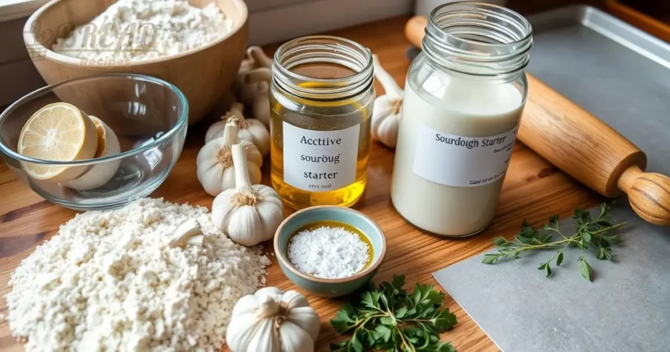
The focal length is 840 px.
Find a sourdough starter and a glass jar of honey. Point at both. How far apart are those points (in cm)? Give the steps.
Sourdough starter: at (454, 153), depth ≈ 58.5 cm
Glass jar of honey: at (321, 121), depth ≈ 60.9 cm
Difference in the image plane ≈ 9.7 cm
Depth difference = 60.9 − 58.5 = 2.4 cm
Distance = √(difference in the image plane² + depth difference²) = √(9.7² + 2.4²) = 10.0 cm
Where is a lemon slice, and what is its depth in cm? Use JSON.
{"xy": [57, 140], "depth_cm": 61.8}
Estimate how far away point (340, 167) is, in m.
0.627
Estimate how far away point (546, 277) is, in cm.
60.6
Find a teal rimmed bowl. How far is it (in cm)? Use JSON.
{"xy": [330, 216], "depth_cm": 61.3}
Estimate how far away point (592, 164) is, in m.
0.661
